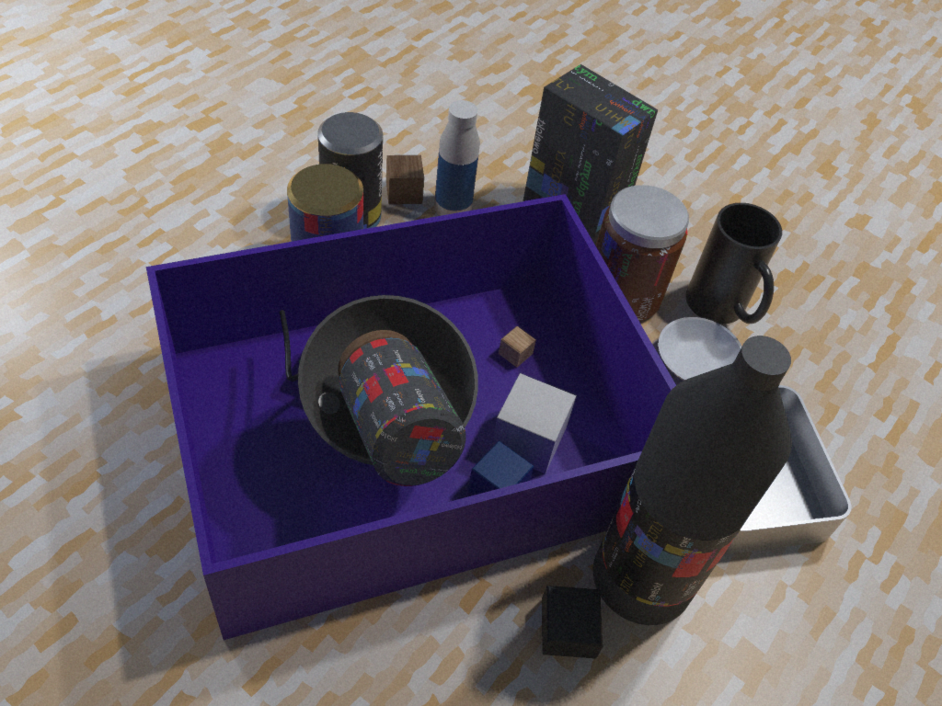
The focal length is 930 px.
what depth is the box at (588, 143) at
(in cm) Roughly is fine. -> 94 centimeters.
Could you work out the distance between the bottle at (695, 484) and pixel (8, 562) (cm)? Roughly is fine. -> 55 centimeters.
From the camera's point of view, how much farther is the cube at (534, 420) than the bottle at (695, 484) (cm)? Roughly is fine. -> 22 centimeters.
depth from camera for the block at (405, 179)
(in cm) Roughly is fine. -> 103 centimeters.
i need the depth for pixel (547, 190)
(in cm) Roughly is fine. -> 102 centimeters.
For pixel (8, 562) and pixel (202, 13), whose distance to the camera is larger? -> Pixel (202, 13).
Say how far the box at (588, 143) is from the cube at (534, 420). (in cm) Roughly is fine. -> 30 centimeters.
